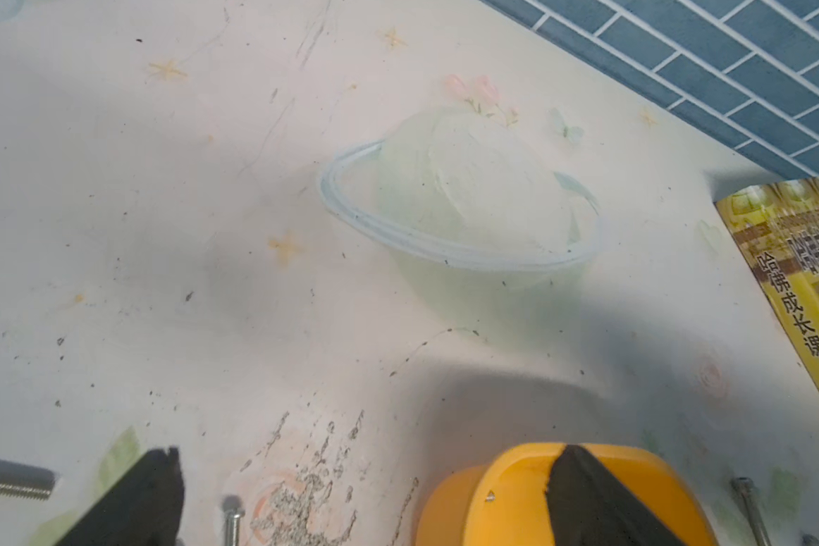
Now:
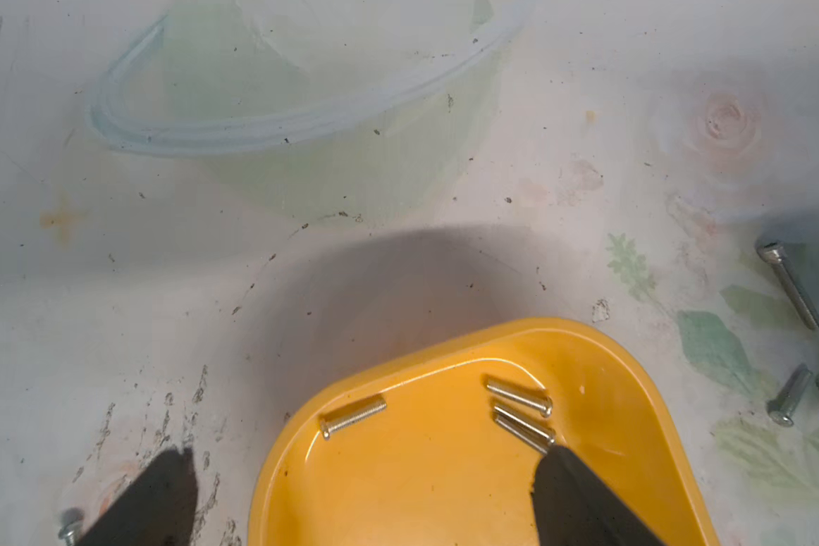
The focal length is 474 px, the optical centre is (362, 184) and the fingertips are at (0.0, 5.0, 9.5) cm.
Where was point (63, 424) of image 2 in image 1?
[244, 414]
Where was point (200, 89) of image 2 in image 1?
[396, 200]
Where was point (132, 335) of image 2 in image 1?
[314, 361]
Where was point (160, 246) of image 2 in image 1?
[348, 299]
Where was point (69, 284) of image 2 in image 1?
[277, 299]
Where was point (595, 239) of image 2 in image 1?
[634, 427]
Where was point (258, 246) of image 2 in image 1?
[416, 330]
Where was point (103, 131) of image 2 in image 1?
[326, 197]
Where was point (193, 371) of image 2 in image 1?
[353, 411]
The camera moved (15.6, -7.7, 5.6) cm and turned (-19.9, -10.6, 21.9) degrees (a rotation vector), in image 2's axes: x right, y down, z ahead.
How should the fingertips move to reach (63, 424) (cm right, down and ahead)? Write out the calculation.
Same point in image 1: (244, 414)
Lens distortion: small
With the camera's turn undone = (244, 414) rotated by (19.9, 10.6, -21.9) degrees = (394, 243)
Shift in x = 394 − 63 = 331 px
Pixels from centre = 394 − 362 = 32 px
Depth = (focal length × move right − pixels from centre × move ahead) ÷ shift = (474 × 15.6 − 32 × 5.6) ÷ 331 = (7394.4 − 179.2) ÷ 331 = 7215.2 ÷ 331 = 21.8 cm
Right of the camera ≈ -13.8 cm
Down from the camera ≈ 10.3 cm
Offset = (right, down, depth) − fingertips = (-13.8, 10.3, 21.8) − (0.0, 5.0, 9.5) = (-13.8, 5.3, 12.3) cm
Would the fingertips close on that exact spot? no
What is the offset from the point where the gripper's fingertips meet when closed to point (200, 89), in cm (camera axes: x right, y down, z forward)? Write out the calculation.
Same point in image 1: (396, 200)
Lens distortion: small
With the camera's turn undone = (396, 200) rotated by (19.9, 10.6, -21.9) degrees = (460, -2)
Shift in x = 460 − 200 = 260 px
Pixels from centre = 460 − 362 = 98 px
Depth = (focal length × move right − pixels from centre × move ahead) ÷ shift = (474 × 15.6 − 98 × 5.6) ÷ 260 = (7394.4 − 548.8) ÷ 260 = 6845.6 ÷ 260 = 26.3 cm
Right of the camera ≈ -9.0 cm
Down from the camera ≈ -4.9 cm
Offset = (right, down, depth) − fingertips = (-9.0, -4.9, 26.3) − (0.0, 5.0, 9.5) = (-9.0, -9.9, 16.8) cm
Would the fingertips close on that exact spot? no
